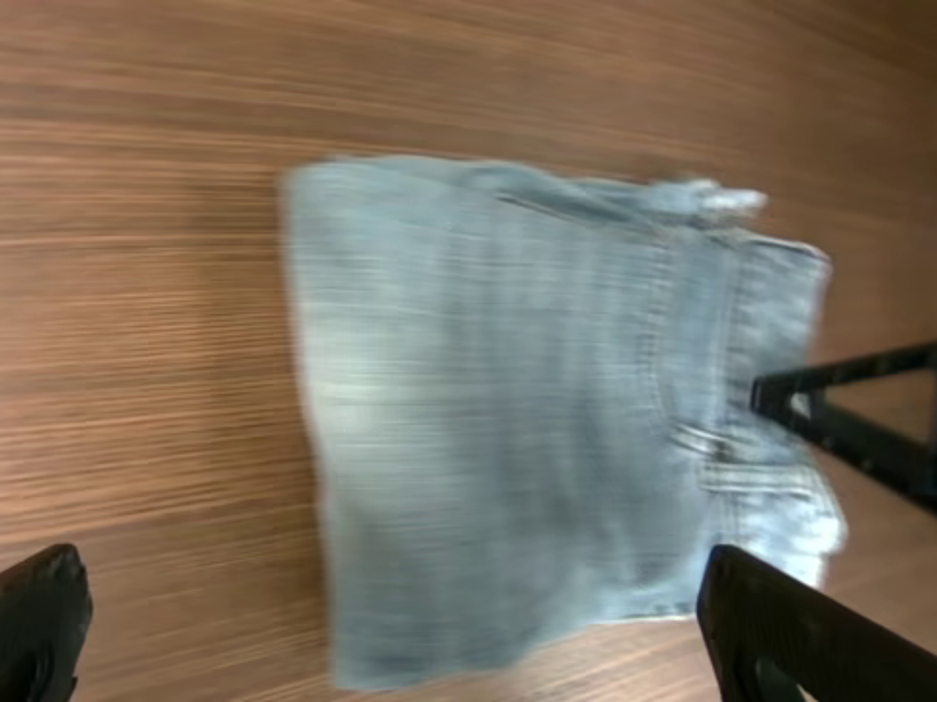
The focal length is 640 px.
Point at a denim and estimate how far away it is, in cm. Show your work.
Location: (547, 318)
Endpoints: (547, 173), (598, 621)
Apparent size = √((598 − 547)² + (621 − 173)²) = 451 px
True size ≈ 21.8 cm
Depth = focal length × true size ÷ apparent size = 640 × 21.8 ÷ 451 = 30.9 cm
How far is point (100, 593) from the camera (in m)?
0.236
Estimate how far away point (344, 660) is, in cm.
27.3
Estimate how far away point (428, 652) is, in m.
0.274
